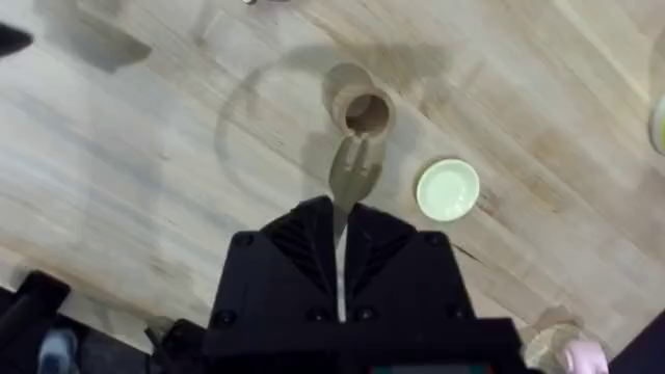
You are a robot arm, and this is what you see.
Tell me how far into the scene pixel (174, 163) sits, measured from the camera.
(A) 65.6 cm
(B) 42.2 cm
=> (B) 42.2 cm
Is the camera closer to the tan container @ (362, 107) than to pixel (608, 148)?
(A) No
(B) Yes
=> (B) Yes
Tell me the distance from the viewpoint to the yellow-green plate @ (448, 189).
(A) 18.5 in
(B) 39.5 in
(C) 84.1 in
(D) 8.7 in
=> (A) 18.5 in
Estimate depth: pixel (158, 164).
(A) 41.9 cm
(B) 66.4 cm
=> (A) 41.9 cm
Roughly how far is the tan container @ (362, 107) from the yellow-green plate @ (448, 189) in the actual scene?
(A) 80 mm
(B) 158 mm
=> (B) 158 mm
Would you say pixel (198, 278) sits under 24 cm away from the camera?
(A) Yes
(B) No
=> (B) No
